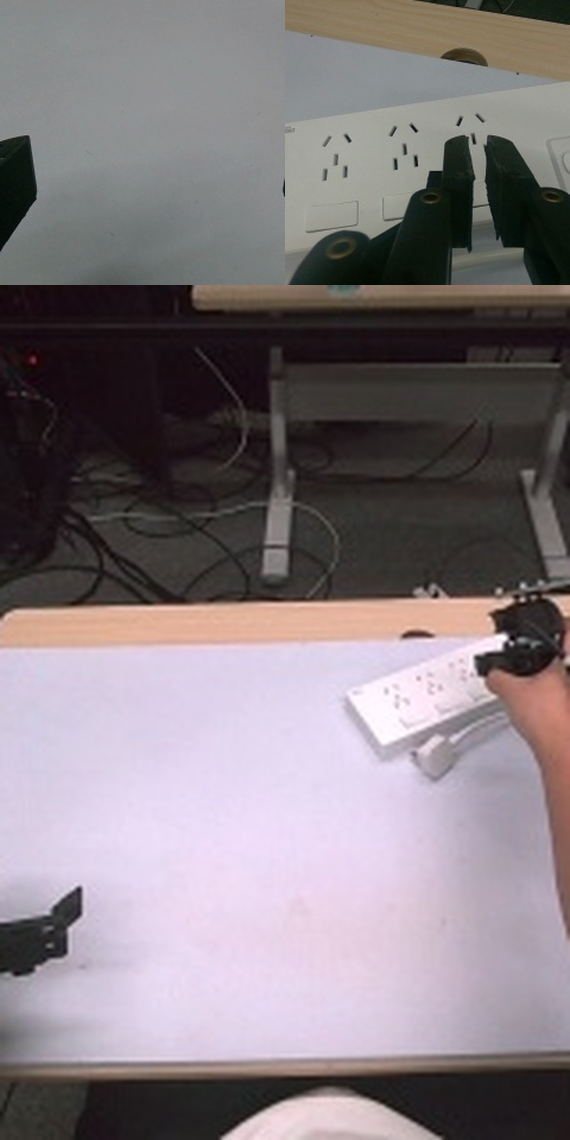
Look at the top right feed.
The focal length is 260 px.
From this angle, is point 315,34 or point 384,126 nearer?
point 384,126

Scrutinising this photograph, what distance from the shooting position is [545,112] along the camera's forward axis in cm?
16.2

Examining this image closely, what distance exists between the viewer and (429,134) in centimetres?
16.7

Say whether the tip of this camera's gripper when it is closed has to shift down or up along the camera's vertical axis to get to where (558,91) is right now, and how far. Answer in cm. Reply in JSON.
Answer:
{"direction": "up", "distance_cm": 4.1}

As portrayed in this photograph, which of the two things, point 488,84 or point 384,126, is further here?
point 488,84

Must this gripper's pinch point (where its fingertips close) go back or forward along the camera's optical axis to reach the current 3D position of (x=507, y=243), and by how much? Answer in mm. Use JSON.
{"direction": "back", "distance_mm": 35}

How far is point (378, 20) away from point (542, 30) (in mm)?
181

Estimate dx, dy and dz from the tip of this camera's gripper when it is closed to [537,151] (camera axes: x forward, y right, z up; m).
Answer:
(0.040, 0.046, 0.001)

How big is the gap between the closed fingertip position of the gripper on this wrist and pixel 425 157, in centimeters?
5.4

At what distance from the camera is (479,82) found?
211 millimetres

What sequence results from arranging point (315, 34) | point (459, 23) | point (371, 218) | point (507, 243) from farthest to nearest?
point (315, 34) > point (459, 23) > point (371, 218) > point (507, 243)

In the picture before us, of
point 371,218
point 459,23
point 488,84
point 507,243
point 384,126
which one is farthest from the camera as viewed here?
point 459,23

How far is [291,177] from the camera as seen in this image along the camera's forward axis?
6.63 inches

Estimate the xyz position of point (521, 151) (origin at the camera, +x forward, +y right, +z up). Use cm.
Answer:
(15.2, 5.8, -0.5)

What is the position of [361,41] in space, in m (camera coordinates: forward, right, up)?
(0.289, -0.071, 0.111)

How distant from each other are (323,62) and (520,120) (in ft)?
0.609

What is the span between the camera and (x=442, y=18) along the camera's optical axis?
0.942 ft

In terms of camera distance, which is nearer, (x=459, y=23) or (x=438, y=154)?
(x=438, y=154)

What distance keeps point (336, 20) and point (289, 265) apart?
25.9cm

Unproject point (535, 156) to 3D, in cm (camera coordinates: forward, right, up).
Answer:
(15.0, 6.6, -0.8)

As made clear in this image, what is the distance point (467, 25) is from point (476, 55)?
4.5 centimetres

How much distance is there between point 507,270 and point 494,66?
0.180 m

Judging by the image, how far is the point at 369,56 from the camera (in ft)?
0.794

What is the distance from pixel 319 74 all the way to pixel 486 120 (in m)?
0.160

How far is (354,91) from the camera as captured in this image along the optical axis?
0.225 metres

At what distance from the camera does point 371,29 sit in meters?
0.295

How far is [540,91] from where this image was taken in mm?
169
